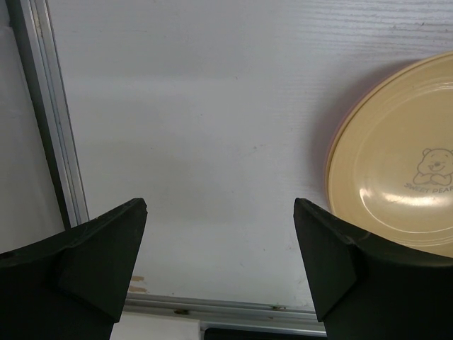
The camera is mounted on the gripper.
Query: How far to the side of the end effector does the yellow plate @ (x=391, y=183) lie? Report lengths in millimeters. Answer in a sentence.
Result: I'd say 162 millimeters right.
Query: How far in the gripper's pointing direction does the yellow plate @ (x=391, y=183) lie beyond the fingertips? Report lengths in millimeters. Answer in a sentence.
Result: That'd be 77 millimeters.
